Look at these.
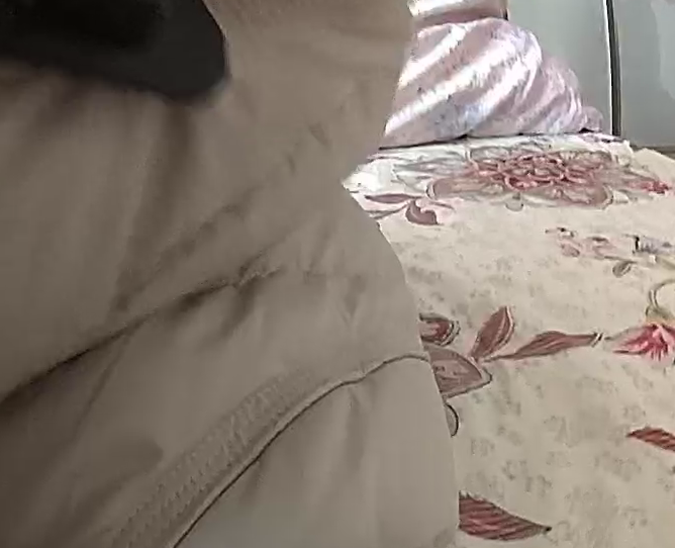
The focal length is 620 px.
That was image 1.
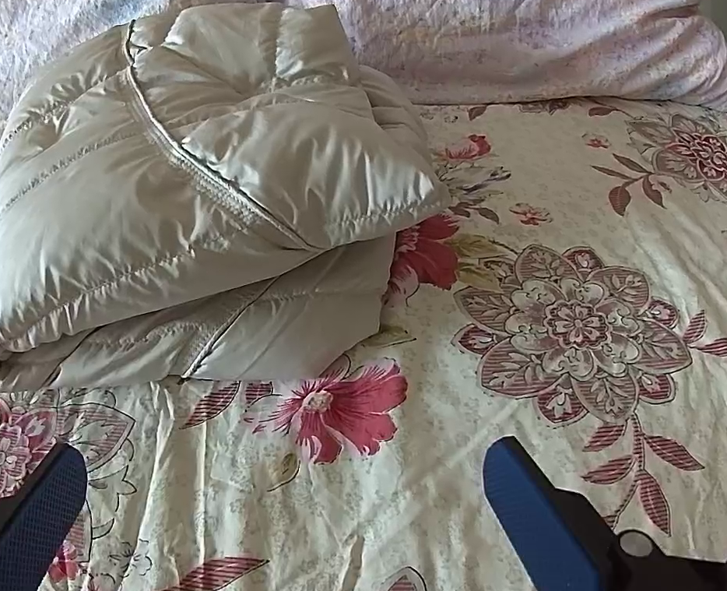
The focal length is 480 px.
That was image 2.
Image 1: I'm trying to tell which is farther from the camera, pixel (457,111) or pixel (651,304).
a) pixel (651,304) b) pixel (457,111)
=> b
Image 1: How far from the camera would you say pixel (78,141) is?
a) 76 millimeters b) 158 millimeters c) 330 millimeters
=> a
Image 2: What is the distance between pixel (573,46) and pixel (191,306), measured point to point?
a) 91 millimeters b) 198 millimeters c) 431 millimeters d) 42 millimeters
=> c
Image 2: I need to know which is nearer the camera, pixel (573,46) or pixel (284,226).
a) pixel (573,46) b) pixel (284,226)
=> b
